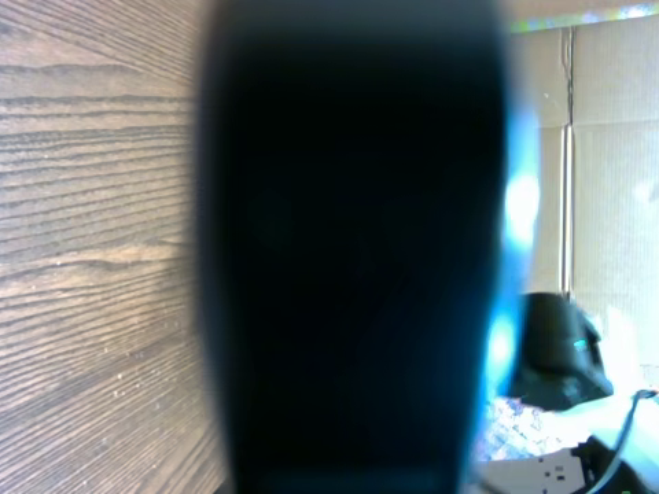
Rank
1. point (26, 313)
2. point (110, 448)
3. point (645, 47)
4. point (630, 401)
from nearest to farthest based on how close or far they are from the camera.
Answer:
point (26, 313) → point (110, 448) → point (630, 401) → point (645, 47)

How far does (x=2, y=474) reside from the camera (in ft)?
0.71

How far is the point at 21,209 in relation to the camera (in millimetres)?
229

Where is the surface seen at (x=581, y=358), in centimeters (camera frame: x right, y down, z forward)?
(18.4, 8.2, 32.1)

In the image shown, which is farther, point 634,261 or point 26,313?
point 634,261

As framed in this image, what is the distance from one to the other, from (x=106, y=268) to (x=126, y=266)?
19mm

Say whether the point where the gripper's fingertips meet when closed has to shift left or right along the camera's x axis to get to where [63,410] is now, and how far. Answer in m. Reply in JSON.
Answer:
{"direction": "left", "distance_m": 0.150}

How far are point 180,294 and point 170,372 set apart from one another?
0.196 ft

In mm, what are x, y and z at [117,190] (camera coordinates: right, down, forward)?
(-138, -37, 291)

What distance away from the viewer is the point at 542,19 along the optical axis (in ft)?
3.20

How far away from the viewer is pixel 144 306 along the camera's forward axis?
314mm

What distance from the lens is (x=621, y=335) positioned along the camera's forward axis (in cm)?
101.2

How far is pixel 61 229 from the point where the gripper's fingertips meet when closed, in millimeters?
221

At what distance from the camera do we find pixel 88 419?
267 millimetres

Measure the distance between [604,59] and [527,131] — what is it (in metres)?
0.21

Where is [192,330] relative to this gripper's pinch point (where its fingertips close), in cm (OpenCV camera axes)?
(-11.2, 3.4, 27.1)

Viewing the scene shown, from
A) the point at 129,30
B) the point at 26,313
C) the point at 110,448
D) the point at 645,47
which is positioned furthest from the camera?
the point at 645,47

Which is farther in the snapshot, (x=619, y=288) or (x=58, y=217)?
(x=619, y=288)

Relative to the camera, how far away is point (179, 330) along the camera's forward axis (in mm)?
351

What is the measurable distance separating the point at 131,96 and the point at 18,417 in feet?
0.68

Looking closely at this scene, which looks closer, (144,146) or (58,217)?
(58,217)

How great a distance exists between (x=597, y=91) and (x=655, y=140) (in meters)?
0.16

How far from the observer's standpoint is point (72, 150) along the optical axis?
25.8 cm

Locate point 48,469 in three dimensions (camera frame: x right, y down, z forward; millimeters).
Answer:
(-152, 121, 241)

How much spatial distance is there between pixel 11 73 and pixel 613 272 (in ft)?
3.70

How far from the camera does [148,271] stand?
1.048 ft

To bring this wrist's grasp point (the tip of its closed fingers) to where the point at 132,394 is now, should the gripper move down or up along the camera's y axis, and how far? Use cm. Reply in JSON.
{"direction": "down", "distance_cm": 6.6}
